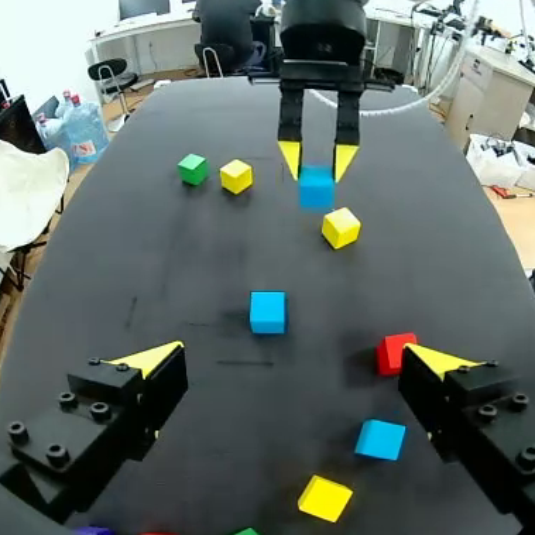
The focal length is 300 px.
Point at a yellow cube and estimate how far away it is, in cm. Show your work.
Location: (339, 225)
Endpoints: (323, 236), (357, 219)
Apparent size = sqrt((357 - 323)^2 + (236 - 219)^2) = 38 px
Physical size: about 4.3 cm
Distance = focal length * physical size / apparent size = 300 * 4.3 / 38 = 33.9 cm
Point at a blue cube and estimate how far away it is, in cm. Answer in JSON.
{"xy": [380, 441], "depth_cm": 18.6}
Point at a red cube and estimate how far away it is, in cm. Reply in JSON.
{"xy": [393, 345], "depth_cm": 23.8}
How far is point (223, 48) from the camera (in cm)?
152.8
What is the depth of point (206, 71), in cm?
168.6
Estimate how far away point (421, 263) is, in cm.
33.1
